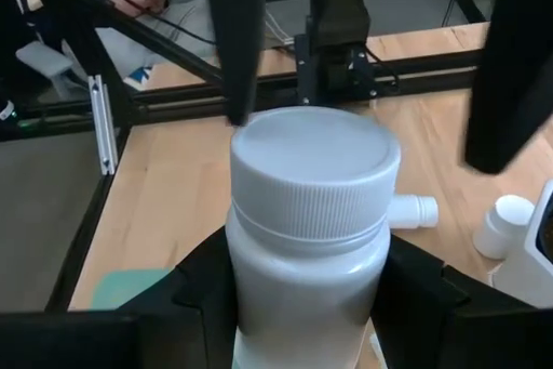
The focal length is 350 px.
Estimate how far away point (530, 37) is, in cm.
6.7
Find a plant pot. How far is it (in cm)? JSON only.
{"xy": [528, 277], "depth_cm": 26.2}
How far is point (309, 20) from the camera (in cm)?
47.8
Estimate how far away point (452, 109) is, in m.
0.536
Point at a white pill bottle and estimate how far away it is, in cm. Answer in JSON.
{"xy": [314, 157], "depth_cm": 7.1}
